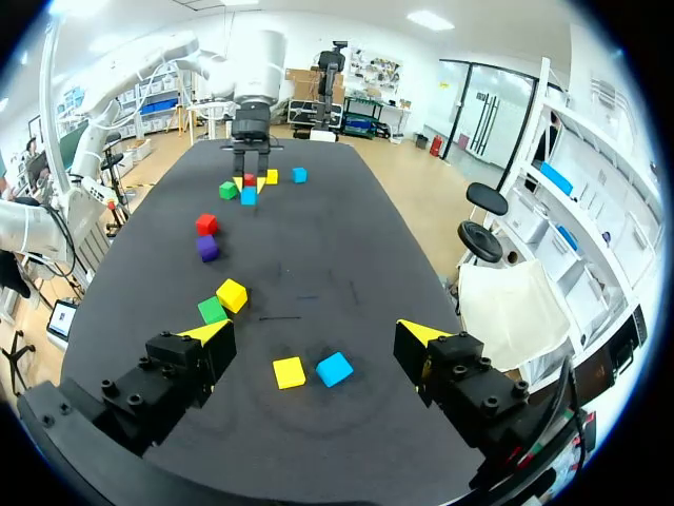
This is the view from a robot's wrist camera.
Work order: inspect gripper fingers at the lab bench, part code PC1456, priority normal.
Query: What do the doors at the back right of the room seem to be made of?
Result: Glass with dark frames
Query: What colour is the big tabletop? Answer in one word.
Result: Black
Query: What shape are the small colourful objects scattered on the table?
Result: They are cubes.
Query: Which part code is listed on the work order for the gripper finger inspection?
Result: PC1456
Query: Report the depth value at the yellow cube seen at <290, 371>. (Unit: mm) Number only.
Result: 215
Query: The blue cube seen at <334, 369> further away than the surface at <425, 79>? (yes/no)
Result: no
